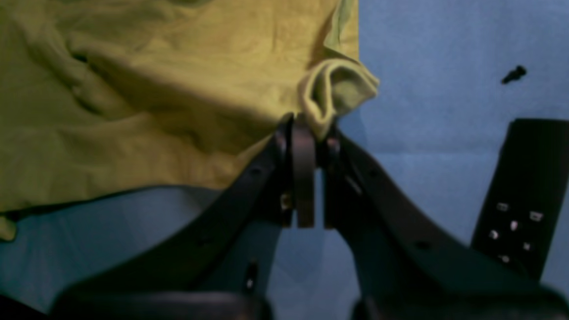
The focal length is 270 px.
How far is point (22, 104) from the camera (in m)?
0.24
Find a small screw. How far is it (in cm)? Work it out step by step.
Location: (519, 71)
Endpoints: (504, 84), (524, 68)
Size in the image = sqrt((524 - 504)^2 + (84 - 68)^2) = 26 px
Actual size ≈ 2.0 cm
Distance = focal length * actual size / size in the image = 270 * 2.0 / 26 = 20.8 cm
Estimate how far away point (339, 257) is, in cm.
21.1
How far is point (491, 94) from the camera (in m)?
0.22
